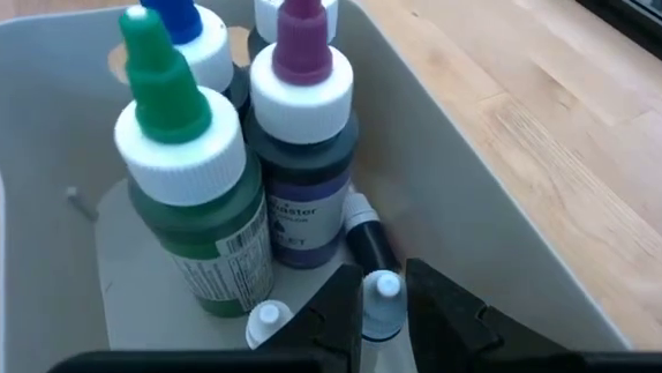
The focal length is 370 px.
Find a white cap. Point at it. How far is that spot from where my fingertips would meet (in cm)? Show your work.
Where the fingertips would meet: pixel (383, 273), depth: about 10.9 cm
White cap: pixel (302, 113), depth: about 10.0 cm
Forward = object depth - fingertip depth = 10.0 - 10.9 = -0.9 cm
Right of the fingertips: about -2.2 cm
Down from the fingertips: about -4.4 cm
Distance = sqrt(forward^2 + right^2 + down^2) = sqrt((-0.9)^2 + (-2.2)^2 + (-4.4)^2) = 5.0 cm
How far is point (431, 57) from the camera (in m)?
0.274
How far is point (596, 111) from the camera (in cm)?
26.1
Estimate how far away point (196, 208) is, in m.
0.097
